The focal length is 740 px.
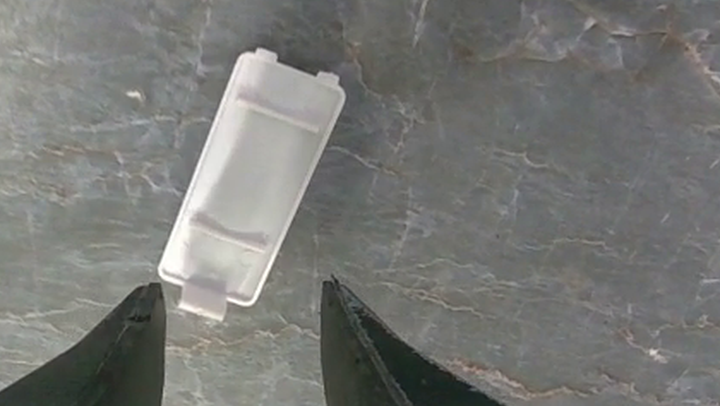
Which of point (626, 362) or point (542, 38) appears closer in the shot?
point (542, 38)

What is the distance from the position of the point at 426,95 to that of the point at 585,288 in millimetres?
64

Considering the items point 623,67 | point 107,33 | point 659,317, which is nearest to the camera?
point 107,33

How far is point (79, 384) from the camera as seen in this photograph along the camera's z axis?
0.288 ft

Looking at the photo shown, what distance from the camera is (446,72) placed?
16.0 centimetres

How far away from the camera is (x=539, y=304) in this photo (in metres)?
0.186

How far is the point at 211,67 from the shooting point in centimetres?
15.1

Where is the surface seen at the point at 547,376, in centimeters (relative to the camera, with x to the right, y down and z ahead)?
(4.6, 4.4, 19.5)

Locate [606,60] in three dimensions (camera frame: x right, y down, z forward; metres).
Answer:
(0.051, -0.030, 0.165)

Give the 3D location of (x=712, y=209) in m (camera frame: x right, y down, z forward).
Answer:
(0.079, 0.002, 0.183)

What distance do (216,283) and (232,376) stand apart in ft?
0.091

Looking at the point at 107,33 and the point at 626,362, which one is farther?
the point at 626,362

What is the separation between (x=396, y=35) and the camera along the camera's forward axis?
15.5 centimetres

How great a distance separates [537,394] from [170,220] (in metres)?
0.104

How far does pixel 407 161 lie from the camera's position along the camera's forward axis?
166 millimetres

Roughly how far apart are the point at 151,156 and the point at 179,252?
0.91 inches

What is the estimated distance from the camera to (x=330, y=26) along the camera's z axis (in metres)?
0.152

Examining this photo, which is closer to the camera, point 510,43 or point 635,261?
point 510,43

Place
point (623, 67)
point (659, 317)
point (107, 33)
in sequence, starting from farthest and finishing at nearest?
point (659, 317)
point (623, 67)
point (107, 33)

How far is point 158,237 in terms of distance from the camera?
16.4 cm

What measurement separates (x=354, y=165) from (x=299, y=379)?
58 millimetres

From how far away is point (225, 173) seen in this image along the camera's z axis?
0.160 meters

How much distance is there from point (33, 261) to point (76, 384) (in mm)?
84
